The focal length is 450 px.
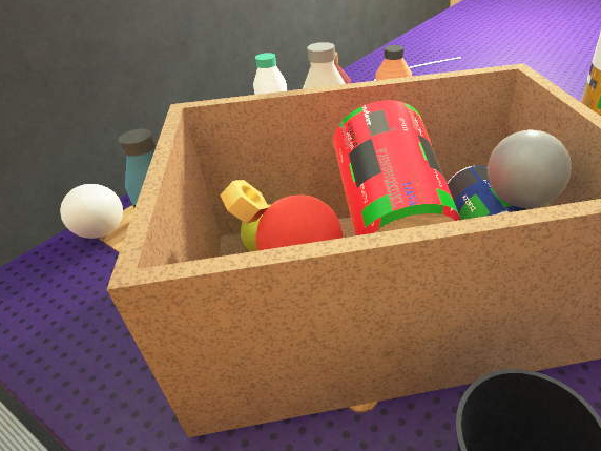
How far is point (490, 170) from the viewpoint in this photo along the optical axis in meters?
0.37

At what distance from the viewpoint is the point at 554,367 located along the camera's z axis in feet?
1.21

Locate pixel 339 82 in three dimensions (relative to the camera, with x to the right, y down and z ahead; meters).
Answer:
(0.045, -0.160, 0.498)

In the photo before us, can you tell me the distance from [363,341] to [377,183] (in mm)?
123

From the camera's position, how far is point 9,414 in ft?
3.83

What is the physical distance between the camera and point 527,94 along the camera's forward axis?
17.56 inches

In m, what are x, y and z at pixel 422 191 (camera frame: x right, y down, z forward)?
(0.096, -0.026, 0.343)

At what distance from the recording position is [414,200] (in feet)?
1.11

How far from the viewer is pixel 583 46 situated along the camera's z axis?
965 mm

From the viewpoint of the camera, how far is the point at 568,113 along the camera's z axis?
38.2 centimetres

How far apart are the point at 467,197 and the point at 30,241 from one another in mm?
761

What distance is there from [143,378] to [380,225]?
257 mm

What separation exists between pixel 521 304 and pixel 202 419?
0.840ft

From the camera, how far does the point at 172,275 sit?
0.27 m

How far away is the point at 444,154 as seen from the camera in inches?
20.32

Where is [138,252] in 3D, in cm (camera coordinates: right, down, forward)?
(-9.9, 1.7, 28.9)
